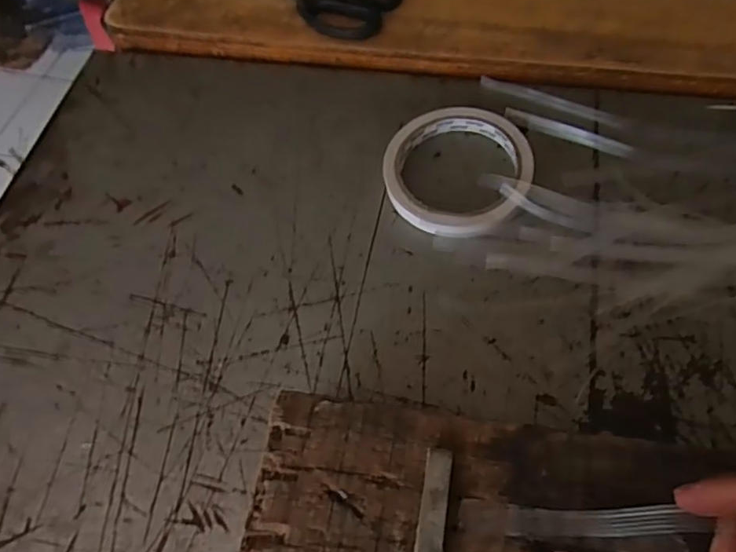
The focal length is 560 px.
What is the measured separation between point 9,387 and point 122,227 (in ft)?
0.36

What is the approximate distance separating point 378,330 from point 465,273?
6.2cm

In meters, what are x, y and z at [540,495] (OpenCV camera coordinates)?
(0.072, 0.090, 0.225)

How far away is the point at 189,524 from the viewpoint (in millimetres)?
292

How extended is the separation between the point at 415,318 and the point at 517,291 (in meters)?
0.06

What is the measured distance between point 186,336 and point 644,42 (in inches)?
14.48

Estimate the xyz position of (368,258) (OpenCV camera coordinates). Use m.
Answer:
(0.002, -0.011, 0.345)

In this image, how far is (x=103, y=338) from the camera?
0.35m

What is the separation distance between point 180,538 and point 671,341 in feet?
0.90

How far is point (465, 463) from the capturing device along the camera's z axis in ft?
0.77

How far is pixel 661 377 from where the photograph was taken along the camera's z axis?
0.932 feet

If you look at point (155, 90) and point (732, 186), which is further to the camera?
point (155, 90)

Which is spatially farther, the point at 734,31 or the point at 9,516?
the point at 734,31

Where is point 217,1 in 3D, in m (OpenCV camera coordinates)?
(-0.116, -0.219, 0.458)

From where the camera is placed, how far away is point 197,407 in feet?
1.05

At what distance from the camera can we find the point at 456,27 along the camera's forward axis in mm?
411

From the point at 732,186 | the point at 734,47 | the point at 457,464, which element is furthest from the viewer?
the point at 734,47

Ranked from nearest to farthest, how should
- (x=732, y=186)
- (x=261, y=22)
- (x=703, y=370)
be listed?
(x=703, y=370)
(x=732, y=186)
(x=261, y=22)

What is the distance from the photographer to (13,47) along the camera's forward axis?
1.83 m

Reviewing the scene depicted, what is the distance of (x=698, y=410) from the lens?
0.898 ft

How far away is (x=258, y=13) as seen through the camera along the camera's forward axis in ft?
1.46

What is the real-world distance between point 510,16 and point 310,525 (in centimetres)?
36.9
